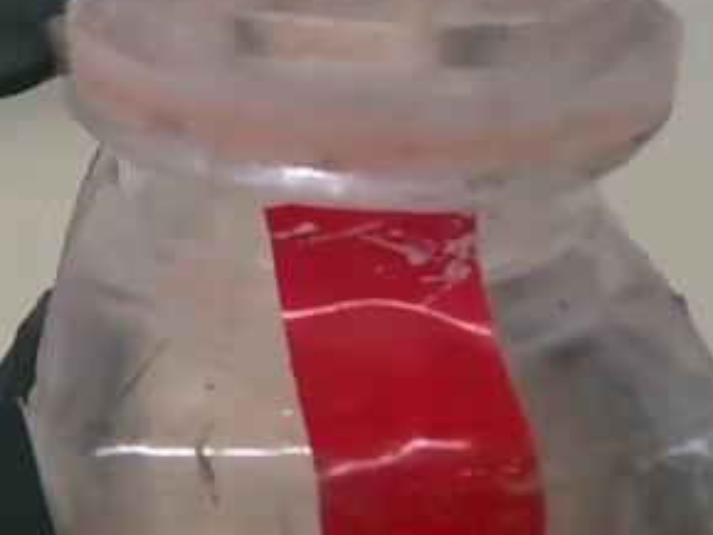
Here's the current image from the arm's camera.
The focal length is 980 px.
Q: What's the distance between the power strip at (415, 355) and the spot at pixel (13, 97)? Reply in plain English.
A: I can't spot any power strip.
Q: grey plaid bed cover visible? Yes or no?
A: no
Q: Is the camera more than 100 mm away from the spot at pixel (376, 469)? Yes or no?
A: no
